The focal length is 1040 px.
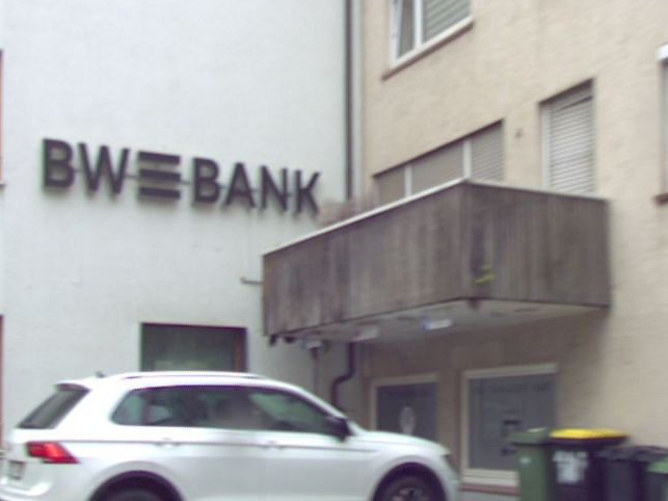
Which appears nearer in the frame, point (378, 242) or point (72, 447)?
point (72, 447)

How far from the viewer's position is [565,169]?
11.7 metres

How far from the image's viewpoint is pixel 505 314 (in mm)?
11325

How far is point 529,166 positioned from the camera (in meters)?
12.2

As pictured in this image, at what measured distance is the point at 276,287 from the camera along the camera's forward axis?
13697 millimetres

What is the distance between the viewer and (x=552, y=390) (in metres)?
11.2

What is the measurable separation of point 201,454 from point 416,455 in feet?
7.07

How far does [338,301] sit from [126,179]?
148 inches

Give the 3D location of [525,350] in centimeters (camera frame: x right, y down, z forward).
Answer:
(221, 112, 1191)

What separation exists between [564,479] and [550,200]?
271cm

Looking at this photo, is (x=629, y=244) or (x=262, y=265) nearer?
(x=629, y=244)

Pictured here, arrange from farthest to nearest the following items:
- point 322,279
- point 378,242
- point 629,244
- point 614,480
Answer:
point 322,279 > point 378,242 > point 629,244 > point 614,480

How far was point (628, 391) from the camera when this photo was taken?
10.4 metres

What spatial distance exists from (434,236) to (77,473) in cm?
421

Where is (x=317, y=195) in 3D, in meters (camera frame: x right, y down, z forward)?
(-0.24, -0.76, 15.43)

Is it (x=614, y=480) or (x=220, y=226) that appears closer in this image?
(x=614, y=480)

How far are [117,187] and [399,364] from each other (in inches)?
174

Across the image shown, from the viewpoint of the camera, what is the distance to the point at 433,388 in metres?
13.9

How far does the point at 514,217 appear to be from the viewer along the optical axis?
10251 mm

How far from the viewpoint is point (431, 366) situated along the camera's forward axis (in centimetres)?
1367

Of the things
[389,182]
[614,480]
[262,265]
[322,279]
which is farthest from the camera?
[389,182]

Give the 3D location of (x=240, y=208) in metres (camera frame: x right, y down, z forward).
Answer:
(-1.30, -0.56, 14.79)

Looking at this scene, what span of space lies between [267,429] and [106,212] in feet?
18.9
